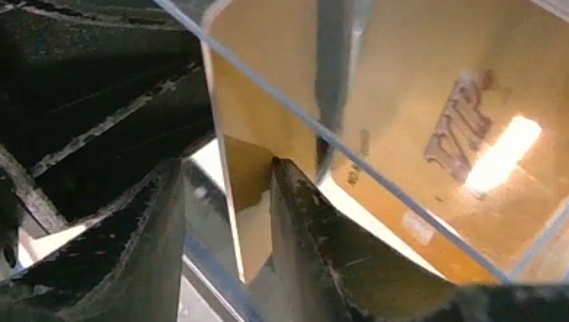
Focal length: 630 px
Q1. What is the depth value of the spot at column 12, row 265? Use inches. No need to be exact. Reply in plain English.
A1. Close to 5 inches.

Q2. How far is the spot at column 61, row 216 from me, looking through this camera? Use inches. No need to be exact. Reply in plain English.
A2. The depth is 6 inches.

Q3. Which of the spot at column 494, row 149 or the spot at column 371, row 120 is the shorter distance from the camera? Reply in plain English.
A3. Closer: the spot at column 494, row 149

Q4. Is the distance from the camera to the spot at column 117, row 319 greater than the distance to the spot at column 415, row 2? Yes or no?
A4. no

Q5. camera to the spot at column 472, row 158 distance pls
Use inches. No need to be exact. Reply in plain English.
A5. It's about 5 inches away.

